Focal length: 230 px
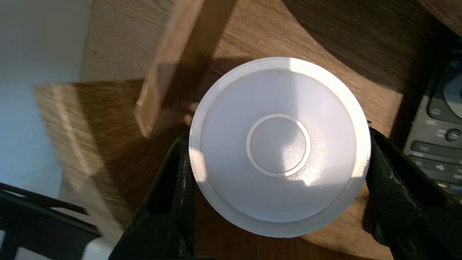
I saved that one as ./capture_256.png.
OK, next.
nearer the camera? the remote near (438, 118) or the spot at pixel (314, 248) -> Looks like the remote near (438, 118).
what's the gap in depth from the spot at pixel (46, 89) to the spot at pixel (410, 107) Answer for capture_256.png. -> Around 68mm deeper.
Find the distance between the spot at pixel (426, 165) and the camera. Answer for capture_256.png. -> Maybe 162mm.
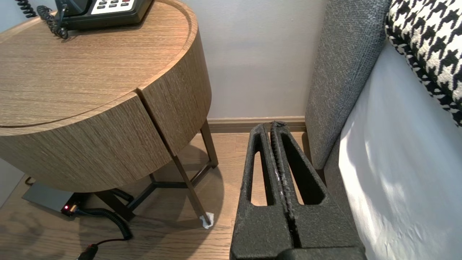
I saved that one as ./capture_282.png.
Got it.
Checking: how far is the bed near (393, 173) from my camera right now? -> Roughly 311mm from the viewpoint.
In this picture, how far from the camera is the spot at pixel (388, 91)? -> It's about 292mm away.
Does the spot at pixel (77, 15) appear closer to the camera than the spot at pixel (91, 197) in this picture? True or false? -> True.
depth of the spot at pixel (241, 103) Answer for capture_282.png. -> It's 843mm away.
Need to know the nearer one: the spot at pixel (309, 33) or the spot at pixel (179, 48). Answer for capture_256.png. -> Going with the spot at pixel (179, 48).
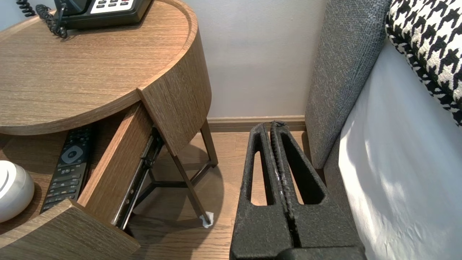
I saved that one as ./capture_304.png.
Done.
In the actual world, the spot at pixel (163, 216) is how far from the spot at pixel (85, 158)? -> Estimated: 559mm.
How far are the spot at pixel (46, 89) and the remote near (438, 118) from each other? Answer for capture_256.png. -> Close to 223mm.
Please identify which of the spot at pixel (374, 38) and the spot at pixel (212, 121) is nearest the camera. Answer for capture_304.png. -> The spot at pixel (374, 38) is closer.
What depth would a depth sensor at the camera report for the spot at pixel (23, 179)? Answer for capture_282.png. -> The spot at pixel (23, 179) sits about 871mm away.
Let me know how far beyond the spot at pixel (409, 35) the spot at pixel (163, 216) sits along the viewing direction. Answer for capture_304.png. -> The spot at pixel (163, 216) is farther by 634mm.
